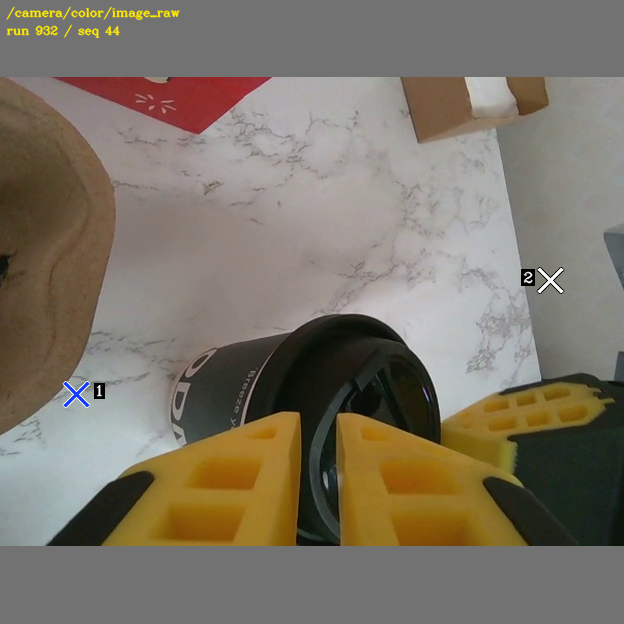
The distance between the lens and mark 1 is 18.7 cm.
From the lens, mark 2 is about 55.8 cm away.
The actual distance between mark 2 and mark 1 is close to 58.3 cm.
